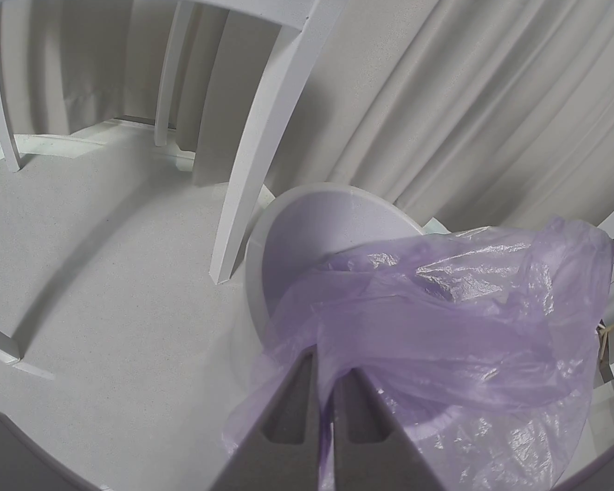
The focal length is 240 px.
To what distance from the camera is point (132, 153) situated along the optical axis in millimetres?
448

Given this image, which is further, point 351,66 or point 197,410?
point 351,66

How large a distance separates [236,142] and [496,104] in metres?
0.534

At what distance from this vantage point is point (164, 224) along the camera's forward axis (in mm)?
396

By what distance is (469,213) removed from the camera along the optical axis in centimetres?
74.4

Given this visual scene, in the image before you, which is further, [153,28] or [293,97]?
[153,28]

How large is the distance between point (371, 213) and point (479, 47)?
34.8cm

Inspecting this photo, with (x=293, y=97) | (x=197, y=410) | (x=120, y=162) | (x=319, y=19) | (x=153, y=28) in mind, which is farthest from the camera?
(x=120, y=162)

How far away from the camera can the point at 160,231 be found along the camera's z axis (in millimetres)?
384

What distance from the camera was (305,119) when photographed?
40.0 centimetres

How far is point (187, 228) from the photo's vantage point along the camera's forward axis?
413mm

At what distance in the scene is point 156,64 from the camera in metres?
0.373

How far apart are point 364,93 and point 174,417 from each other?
0.532 metres

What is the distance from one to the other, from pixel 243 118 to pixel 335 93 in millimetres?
164

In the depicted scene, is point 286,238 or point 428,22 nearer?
point 286,238

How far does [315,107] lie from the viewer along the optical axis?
37.7 cm

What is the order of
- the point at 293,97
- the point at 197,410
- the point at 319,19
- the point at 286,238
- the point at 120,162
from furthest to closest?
the point at 120,162
the point at 197,410
the point at 286,238
the point at 293,97
the point at 319,19

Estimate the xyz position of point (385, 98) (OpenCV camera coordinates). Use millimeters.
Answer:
(153, -286, 404)

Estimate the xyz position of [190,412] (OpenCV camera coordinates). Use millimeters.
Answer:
(-149, 214, 258)

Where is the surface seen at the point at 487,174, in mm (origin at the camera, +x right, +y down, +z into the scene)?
(566, -216, 617)

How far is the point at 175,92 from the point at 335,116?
34.1 cm

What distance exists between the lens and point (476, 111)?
38.3 cm
